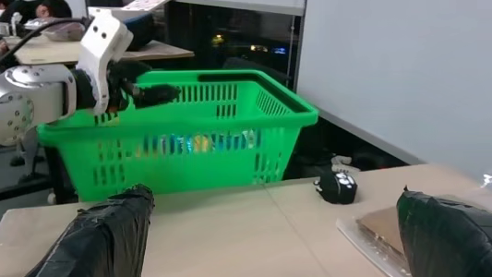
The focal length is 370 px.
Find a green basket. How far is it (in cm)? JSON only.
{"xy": [219, 141], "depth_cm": 55.6}
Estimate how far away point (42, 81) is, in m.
0.376
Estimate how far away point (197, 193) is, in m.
0.574
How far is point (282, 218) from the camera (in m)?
0.519
